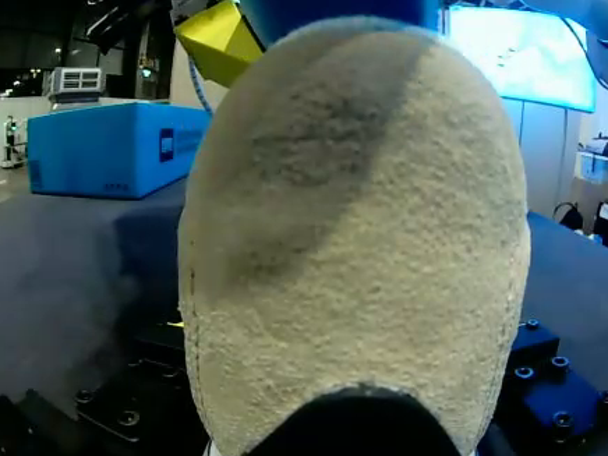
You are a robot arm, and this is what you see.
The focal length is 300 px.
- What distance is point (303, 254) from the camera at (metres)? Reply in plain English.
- In camera coordinates, point (303, 254) has a depth of 0.043 m.
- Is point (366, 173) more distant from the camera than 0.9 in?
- Yes.
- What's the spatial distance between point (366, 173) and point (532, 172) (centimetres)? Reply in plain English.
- A string stretched from point (366, 173) to point (532, 172) would measure 266.9 cm.
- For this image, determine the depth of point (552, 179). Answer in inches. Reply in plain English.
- From the lens, point (552, 179) is about 70.1 in away.
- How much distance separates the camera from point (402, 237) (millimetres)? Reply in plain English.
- The z-distance from the camera to point (402, 237) is 41 mm.
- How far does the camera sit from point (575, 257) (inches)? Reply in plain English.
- From the viewpoint of this photo, point (575, 257) is 8.7 in away.
